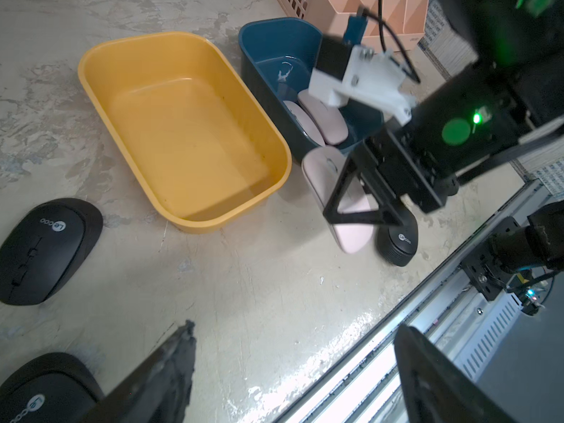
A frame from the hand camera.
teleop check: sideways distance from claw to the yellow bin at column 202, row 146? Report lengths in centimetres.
Left 13.5 centimetres.
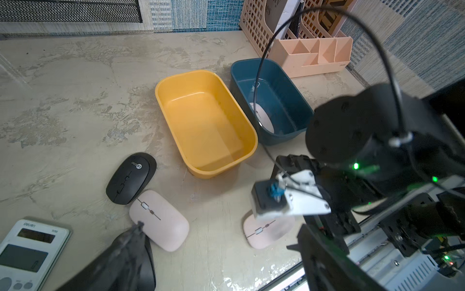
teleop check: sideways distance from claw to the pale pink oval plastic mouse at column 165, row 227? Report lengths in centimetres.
Left 10.5 centimetres.
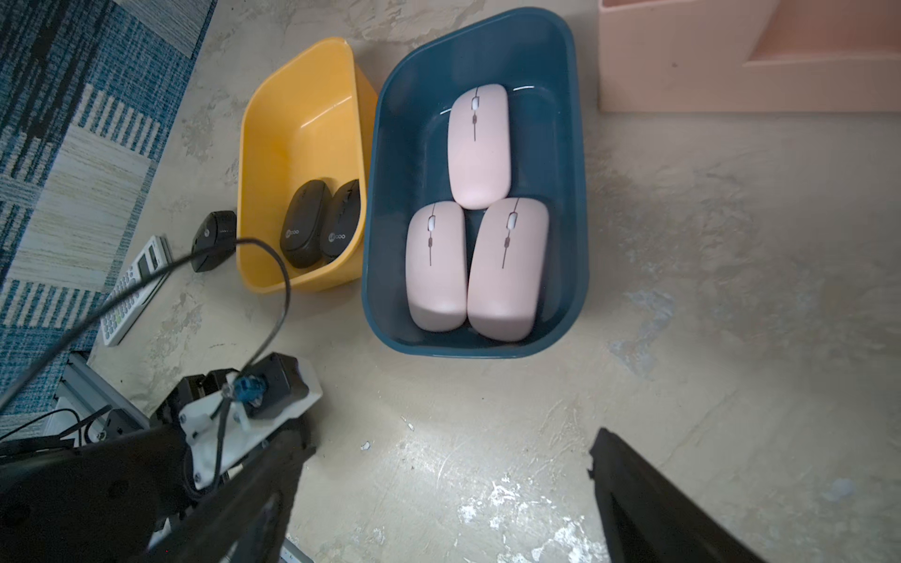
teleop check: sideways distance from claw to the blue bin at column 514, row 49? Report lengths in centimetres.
Right 5.5 centimetres.
